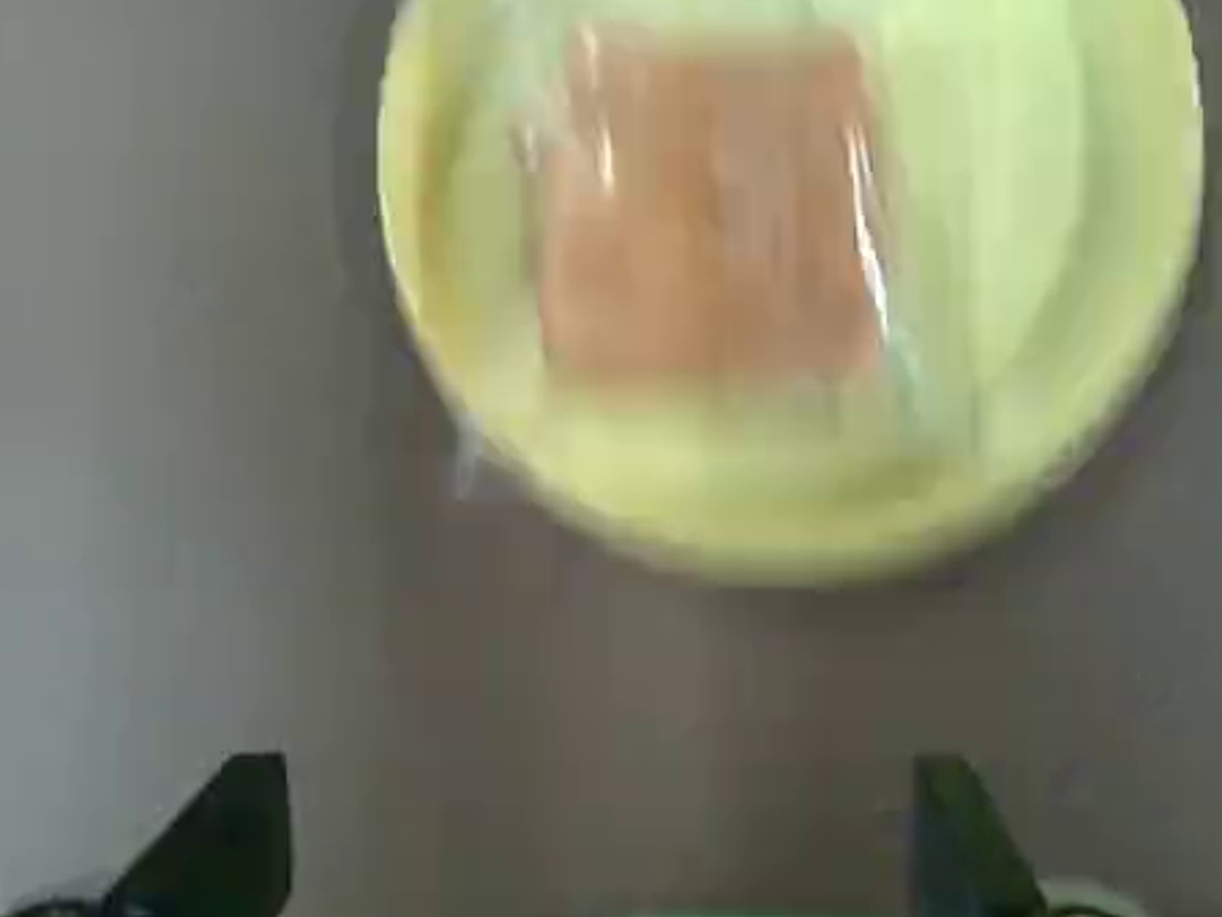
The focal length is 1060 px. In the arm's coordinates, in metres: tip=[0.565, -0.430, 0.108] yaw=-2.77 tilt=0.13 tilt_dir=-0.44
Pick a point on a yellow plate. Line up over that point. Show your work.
Yellow plate: at (1095, 170)
Going straight down, the gripper lands at: (675, 613)
Offset right in the picture ≈ 0.097 m
Offset up in the picture ≈ 0.107 m
Picture right, in the arm's axes = (cos(yaw), sin(yaw)) = (cos(-2.77), sin(-2.77)) = (-0.932, -0.363)
Picture up, in the arm's axes = (-sin(yaw), cos(yaw)) = (0.363, -0.932)
Move = offset right × picture right + offset up × picture up = 0.097 × (-0.932, -0.363) + 0.107 × (0.363, -0.932) = (-0.052, -0.135) m
Target = tip + move = (0.565, -0.430) + (-0.052, -0.135) = (0.513, -0.565) m
Length of the move = √((-0.052)² + (-0.135)²) = 0.145 m
Lined up already (within 0.02 m)? 0.145 ≥ 0.02, so no
